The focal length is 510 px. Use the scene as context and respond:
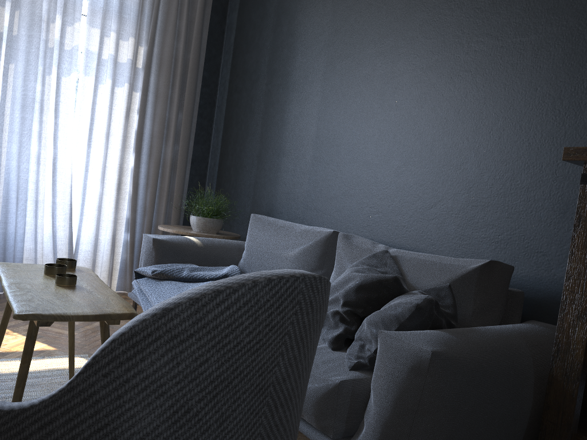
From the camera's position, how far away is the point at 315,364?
166cm

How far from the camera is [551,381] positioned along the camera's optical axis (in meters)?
1.47

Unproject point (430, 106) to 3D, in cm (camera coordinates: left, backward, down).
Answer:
(-67, -249, -60)

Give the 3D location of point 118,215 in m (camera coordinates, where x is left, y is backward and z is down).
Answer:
(1.37, -3.97, -0.10)

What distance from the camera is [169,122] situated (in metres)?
4.12

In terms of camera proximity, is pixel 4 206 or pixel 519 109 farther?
pixel 4 206

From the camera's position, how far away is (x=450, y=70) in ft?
7.90

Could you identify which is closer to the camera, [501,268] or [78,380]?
[78,380]

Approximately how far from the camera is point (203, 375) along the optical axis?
678 mm

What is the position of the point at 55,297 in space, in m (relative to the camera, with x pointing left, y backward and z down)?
(0.68, -1.46, 0.20)

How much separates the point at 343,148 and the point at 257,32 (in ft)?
5.17

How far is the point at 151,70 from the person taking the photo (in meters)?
3.97

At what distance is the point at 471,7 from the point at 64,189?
9.61 ft

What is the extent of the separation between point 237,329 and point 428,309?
3.27 feet

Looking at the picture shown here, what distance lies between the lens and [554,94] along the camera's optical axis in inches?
77.9

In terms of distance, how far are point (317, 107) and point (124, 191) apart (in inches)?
67.1

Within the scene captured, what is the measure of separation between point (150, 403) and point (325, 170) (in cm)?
258

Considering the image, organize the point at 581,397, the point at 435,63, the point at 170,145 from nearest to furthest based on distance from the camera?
the point at 581,397
the point at 435,63
the point at 170,145

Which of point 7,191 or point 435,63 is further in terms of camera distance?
point 7,191

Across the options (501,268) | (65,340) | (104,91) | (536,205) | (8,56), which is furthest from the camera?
(104,91)

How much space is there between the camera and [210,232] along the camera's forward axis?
354 cm

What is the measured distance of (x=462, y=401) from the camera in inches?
52.3

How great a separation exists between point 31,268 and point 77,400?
4.43 ft
